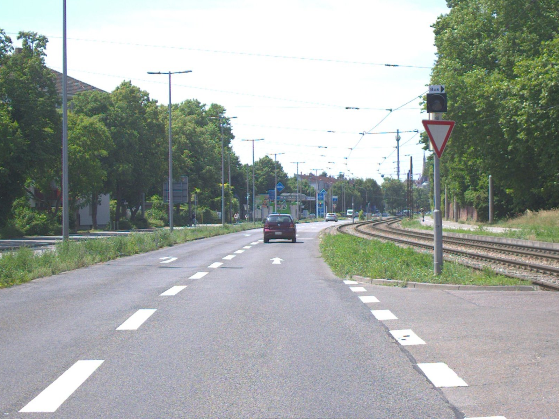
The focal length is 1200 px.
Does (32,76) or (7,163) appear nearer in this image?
(7,163)

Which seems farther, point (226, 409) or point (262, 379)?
point (262, 379)

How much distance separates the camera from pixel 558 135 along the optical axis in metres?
77.8

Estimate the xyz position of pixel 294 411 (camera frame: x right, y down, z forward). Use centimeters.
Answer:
(11, 151, 897)

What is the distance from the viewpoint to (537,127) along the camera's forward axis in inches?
3092

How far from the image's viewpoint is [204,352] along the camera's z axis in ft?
42.4

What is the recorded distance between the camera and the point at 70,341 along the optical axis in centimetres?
1417

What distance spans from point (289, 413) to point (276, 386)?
145 centimetres

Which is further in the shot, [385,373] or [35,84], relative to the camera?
[35,84]

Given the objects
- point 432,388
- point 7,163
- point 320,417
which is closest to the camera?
point 320,417

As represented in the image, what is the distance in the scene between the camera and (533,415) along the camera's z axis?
27.7 feet

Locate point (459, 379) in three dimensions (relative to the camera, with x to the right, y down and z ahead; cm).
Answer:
(156, 147, 1039)

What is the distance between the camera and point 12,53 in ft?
253

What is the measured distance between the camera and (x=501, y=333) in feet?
45.3

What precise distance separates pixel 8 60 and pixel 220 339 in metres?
66.6

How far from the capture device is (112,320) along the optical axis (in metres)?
17.1

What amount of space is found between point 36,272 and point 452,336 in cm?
1529

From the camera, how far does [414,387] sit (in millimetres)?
10038

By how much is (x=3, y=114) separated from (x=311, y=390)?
60.2 m

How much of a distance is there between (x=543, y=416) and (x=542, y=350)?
12.4 feet

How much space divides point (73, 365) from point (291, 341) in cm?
295

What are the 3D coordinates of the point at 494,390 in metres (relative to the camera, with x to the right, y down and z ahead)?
(1.75, 1.47, 9.77)

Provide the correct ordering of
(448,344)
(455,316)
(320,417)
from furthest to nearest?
(455,316) → (448,344) → (320,417)
